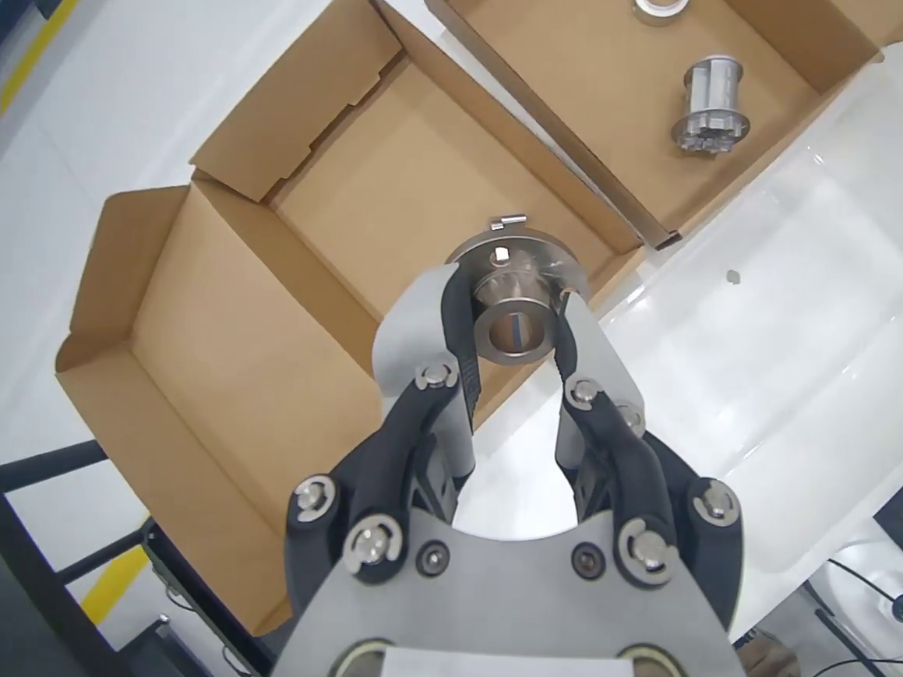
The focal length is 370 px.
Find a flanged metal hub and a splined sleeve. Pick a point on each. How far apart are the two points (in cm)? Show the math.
Flanged metal hub: at (537, 252), depth: about 13.7 cm
Splined sleeve: at (712, 110), depth: about 27.3 cm
Difference across the image: about 19.5 cm
Depth difference = 27.3 - 13.7 = 13.6 cm
Straight-line distance = sqrt(difference across the image^2 + depth difference^2) = sqrt(19.5^2 + 13.6^2) = 23.8 cm
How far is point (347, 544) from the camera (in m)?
0.061
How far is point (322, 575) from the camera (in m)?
0.063
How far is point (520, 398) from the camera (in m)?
0.343
